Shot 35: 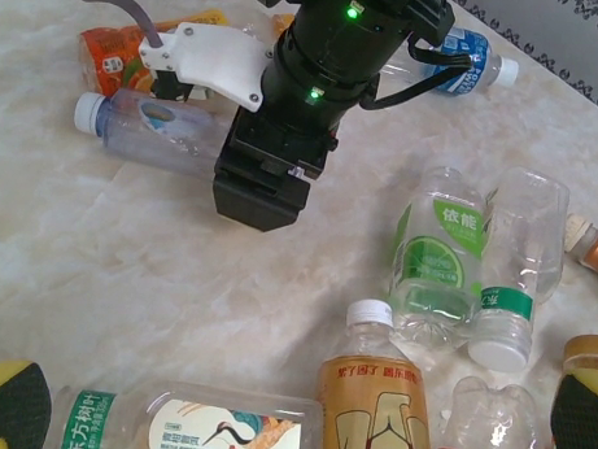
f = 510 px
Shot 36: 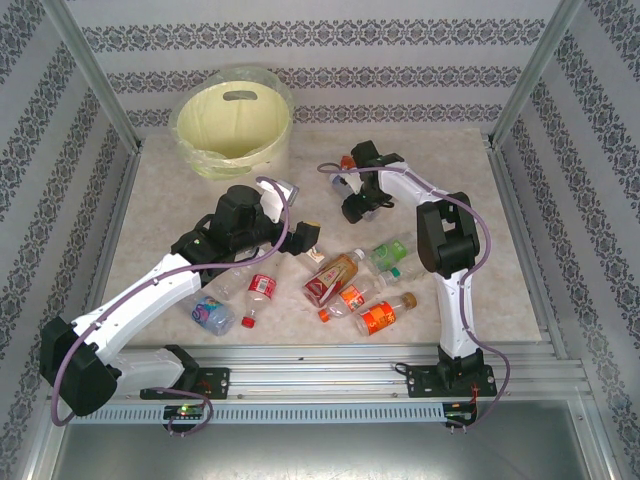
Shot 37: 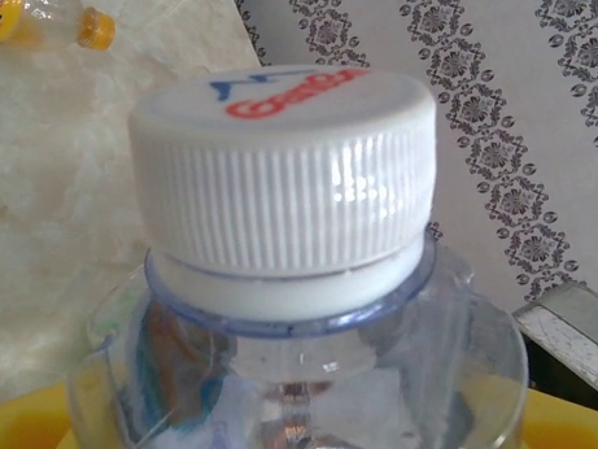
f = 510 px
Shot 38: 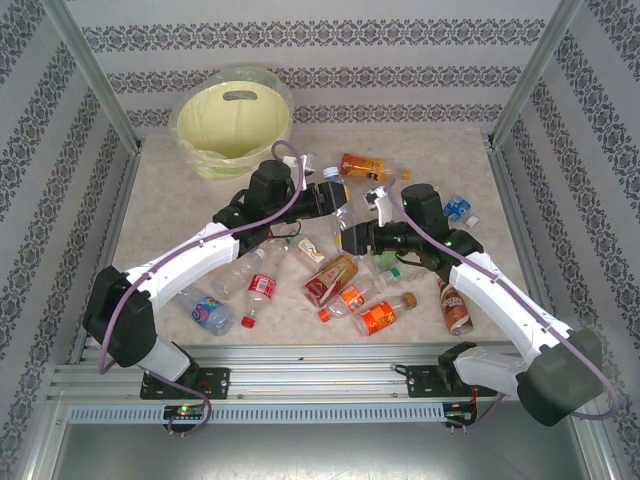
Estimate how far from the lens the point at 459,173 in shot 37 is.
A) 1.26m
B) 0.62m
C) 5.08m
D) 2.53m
B) 0.62m
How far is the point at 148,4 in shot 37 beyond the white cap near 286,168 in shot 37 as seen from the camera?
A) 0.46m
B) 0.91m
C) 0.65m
A) 0.46m
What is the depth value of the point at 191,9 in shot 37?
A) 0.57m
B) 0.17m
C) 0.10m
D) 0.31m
A) 0.57m
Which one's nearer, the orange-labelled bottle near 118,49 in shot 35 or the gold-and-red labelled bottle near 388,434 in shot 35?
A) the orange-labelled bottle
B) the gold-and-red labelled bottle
B) the gold-and-red labelled bottle
